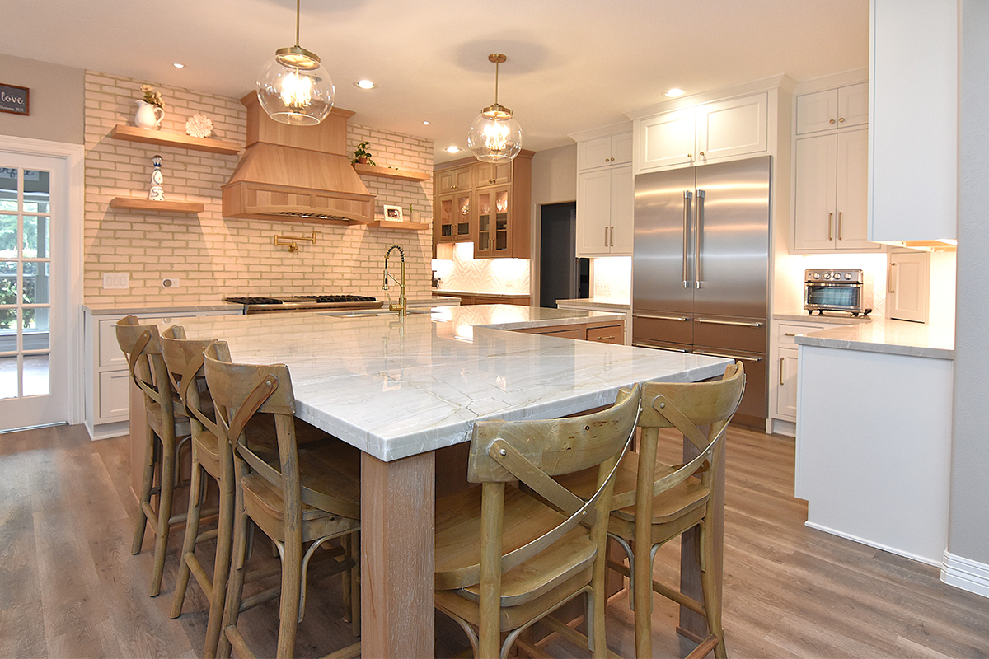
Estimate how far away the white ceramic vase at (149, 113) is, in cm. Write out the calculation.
Opposite edges: (135, 114), (164, 114)
Real size ≈ 22.4 cm
Apparent size = 164 - 135 = 29 px
Focal length ≈ 570 px
Distance = focal length × real size / apparent size = 570 × 22.4 / 29 = 440.3 cm
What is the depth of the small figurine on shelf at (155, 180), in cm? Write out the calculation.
Opposite edges: (156, 154), (156, 201)
Real size ≈ 37.1 cm
Apparent size = 201 - 154 = 47 px
Distance = focal length × real size / apparent size = 570 × 37.1 / 47 = 449.9 cm
